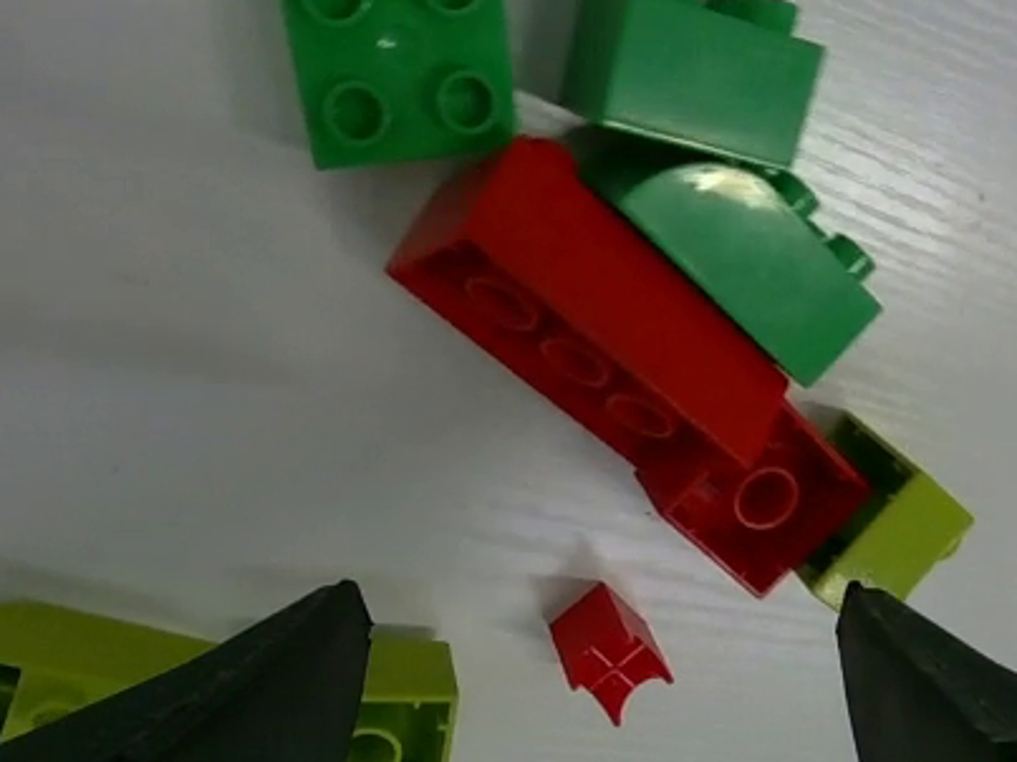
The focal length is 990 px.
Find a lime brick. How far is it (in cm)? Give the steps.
Pixel: (899, 528)
Endpoints: (815, 590), (913, 465)
Span in the image = sqrt((913 - 815)^2 + (590 - 465)^2) = 159 px
Real span: about 3.0 cm
Depth = focal length * real span / span in the image = 990 * 3.0 / 159 = 18.7 cm
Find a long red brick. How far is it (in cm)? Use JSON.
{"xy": [569, 326], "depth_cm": 16.5}
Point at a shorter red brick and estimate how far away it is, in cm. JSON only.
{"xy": [758, 493], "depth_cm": 19.4}
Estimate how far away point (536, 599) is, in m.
0.210
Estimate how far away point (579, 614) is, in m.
0.210
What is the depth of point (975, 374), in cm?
21.6
